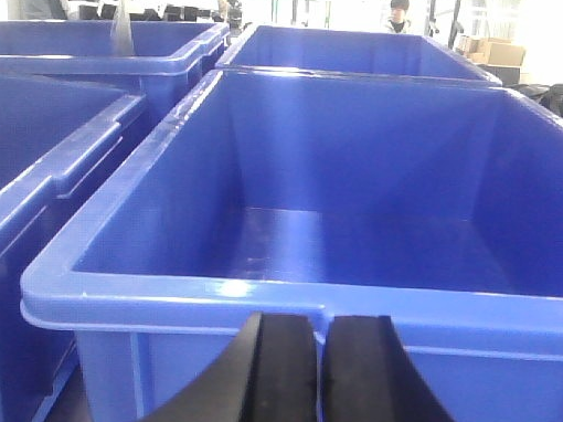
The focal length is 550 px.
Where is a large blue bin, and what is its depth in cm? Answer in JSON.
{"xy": [266, 46], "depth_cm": 105.2}
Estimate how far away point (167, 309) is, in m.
0.210
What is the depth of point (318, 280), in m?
0.539
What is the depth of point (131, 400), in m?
0.238
